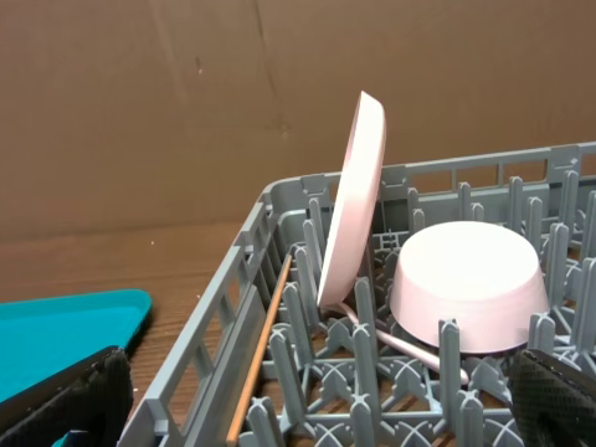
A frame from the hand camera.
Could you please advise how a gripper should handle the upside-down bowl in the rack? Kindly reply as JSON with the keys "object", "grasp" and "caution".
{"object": "upside-down pale pink bowl", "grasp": "close the fingers gently on opposite sides of the bowl and lift straight up", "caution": "avoid catching the fingers on the rack's upright prongs"}
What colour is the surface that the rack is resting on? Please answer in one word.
Brown
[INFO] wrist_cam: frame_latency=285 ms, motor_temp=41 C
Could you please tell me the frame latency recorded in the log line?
It is 285 ms.
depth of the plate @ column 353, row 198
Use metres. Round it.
0.26 m
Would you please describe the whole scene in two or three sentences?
A grey dish rack with rows of upright prongs holds a pale pink plate standing on edge, an upside-down bowl of a similar colour, and a couple of thin stick-like items. A teal object lies to the left of the rack on a brown surface, with a plain brown backdrop behind. Dark gripper fingers are visible at the lower left and right edges.
